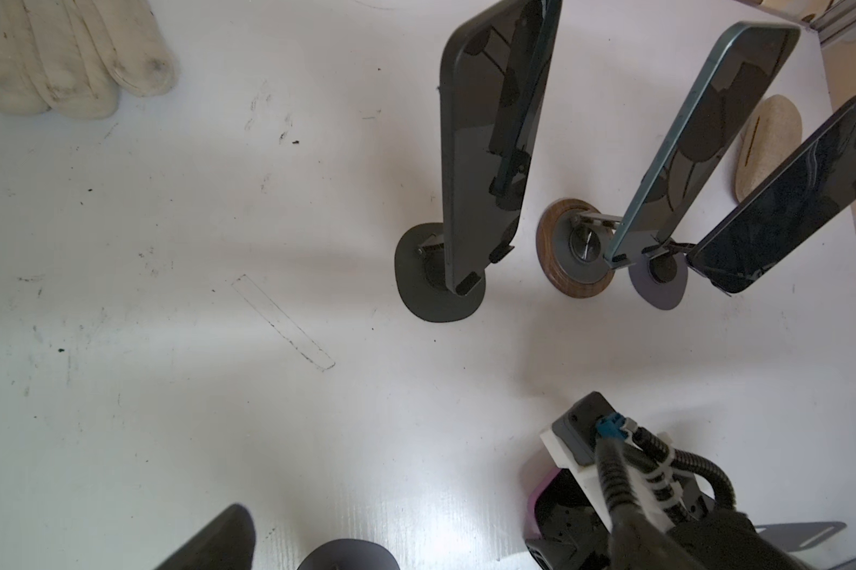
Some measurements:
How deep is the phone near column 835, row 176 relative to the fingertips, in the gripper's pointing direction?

9.0 inches

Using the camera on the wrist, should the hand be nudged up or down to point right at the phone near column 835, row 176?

up

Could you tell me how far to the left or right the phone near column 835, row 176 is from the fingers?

right by 12.0 inches

